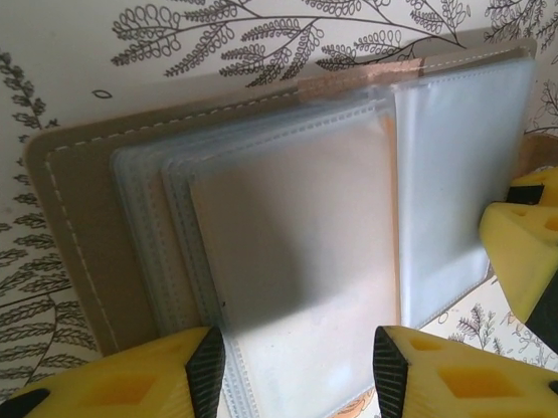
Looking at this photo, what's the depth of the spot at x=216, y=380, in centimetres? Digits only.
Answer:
9.1
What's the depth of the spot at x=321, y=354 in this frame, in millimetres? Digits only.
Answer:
118
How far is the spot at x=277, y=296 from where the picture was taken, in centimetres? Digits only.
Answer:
10.2
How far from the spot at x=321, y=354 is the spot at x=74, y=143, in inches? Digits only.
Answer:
3.5
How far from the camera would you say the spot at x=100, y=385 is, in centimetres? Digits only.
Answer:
6.9
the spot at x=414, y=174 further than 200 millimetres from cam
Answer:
no
